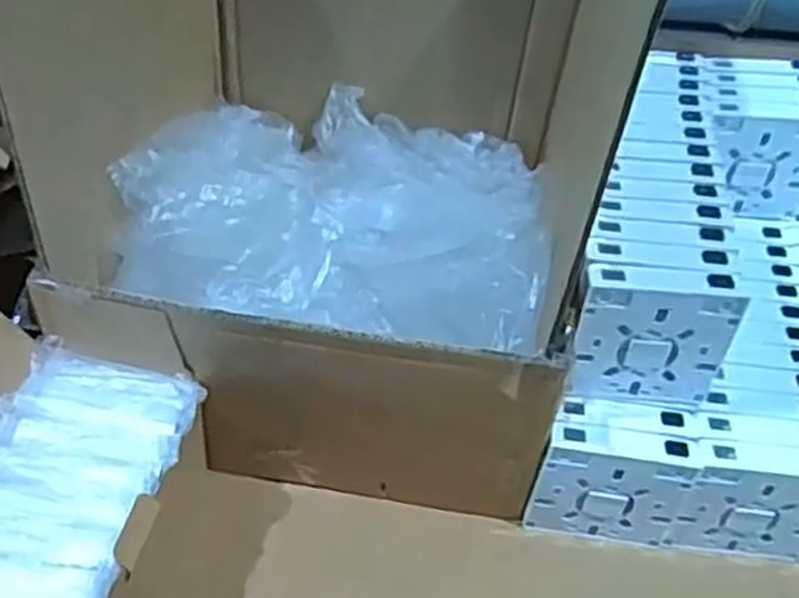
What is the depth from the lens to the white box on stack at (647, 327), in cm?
48.9
